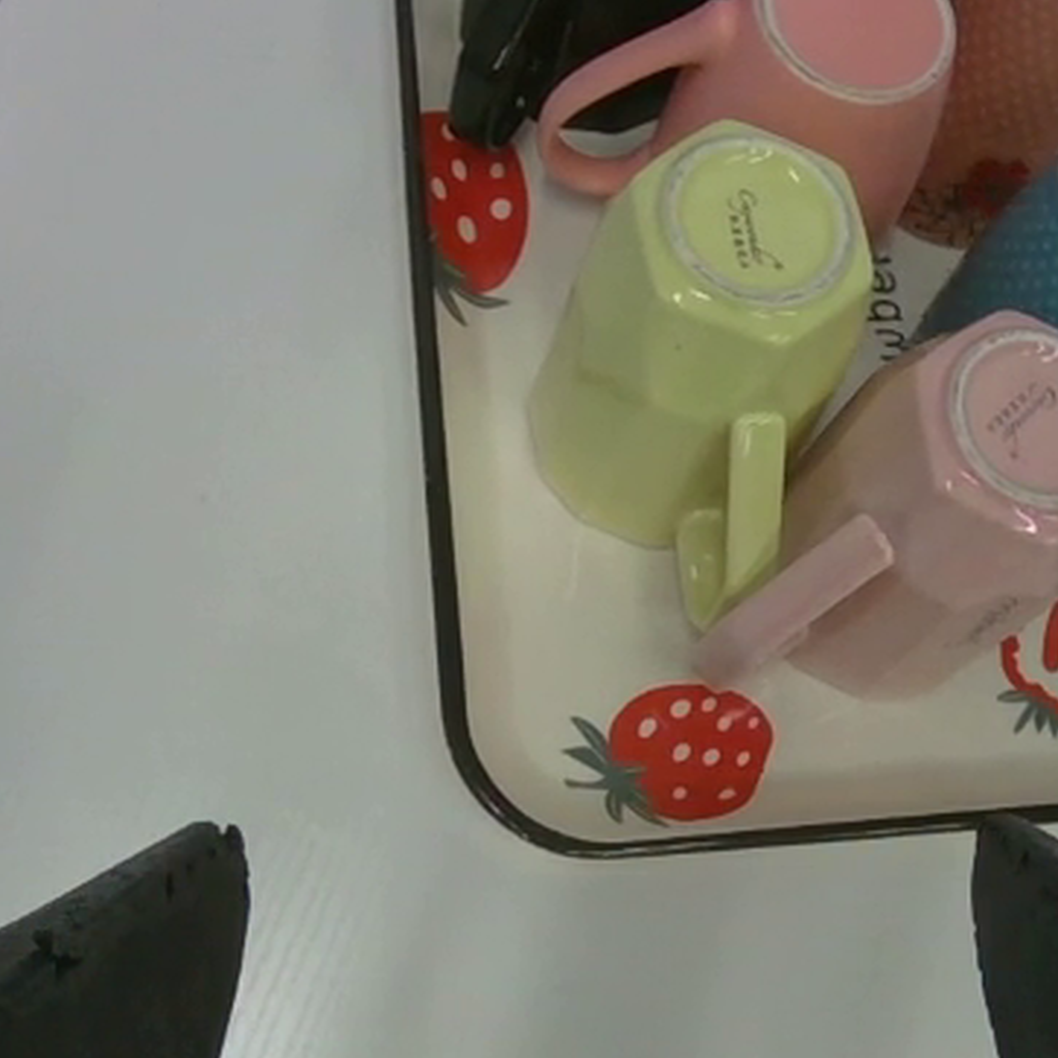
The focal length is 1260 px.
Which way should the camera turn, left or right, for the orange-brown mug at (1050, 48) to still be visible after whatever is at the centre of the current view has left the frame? Right
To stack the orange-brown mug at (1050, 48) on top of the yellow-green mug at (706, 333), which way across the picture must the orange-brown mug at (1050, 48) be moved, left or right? Left
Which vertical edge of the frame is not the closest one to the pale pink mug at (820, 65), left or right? Left
